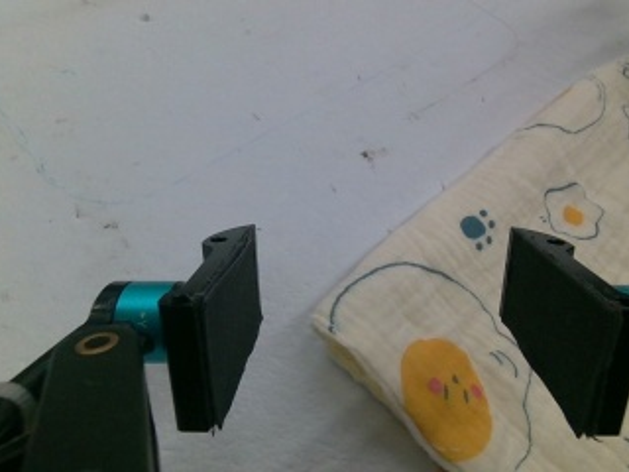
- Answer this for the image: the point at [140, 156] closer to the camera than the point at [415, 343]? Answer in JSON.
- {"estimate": false}
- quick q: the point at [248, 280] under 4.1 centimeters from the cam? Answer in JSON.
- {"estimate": false}
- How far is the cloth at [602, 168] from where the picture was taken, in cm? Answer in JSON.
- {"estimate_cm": 20.4}
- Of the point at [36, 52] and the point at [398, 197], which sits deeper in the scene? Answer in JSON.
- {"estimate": "point at [36, 52]"}
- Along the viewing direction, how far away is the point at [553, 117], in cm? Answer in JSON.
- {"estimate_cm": 20.5}
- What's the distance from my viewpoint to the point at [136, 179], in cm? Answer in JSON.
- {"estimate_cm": 18.5}
